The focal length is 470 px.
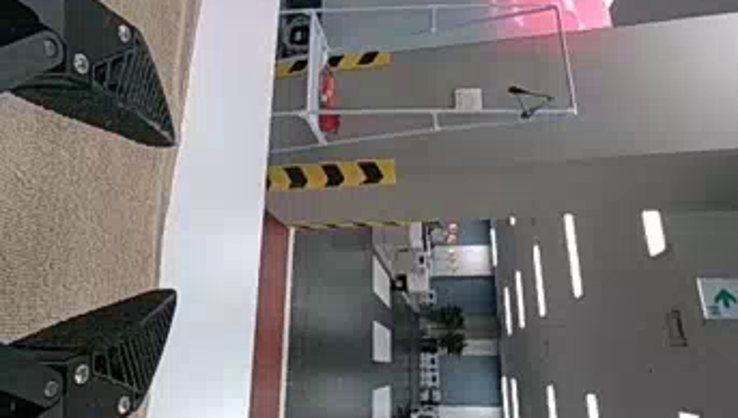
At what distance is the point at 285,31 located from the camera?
8.570ft

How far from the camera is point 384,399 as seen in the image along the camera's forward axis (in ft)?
23.282

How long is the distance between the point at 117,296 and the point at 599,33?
2.511m

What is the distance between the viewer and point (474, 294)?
15.164 m

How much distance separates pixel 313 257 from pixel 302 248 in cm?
31.4

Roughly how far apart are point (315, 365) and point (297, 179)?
196.9 centimetres

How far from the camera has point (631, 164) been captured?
215.2cm

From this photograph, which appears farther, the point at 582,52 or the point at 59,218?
the point at 582,52

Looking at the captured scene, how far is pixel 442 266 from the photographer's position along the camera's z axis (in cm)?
1420.1

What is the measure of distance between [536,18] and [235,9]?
221.5cm

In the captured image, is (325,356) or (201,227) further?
(325,356)

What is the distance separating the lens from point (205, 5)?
443 mm

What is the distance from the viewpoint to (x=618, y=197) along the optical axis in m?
2.504

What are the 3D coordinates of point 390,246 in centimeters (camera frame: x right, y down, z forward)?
(33.6, 61.6, 766.7)

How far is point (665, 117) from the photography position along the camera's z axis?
208.4cm

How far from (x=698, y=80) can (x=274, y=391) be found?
272.1cm

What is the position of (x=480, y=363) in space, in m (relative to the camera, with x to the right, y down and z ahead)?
(3.484, 4.835, 14.779)

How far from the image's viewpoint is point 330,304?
4287 millimetres

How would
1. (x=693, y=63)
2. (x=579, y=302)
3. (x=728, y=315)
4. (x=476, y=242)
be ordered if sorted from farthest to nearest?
(x=476, y=242), (x=579, y=302), (x=728, y=315), (x=693, y=63)

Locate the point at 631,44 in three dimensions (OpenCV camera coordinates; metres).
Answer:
(1.213, -0.763, 2.232)

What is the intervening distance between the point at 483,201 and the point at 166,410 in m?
2.360

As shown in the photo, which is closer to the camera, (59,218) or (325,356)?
(59,218)

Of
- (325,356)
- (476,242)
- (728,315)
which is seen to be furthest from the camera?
(476,242)
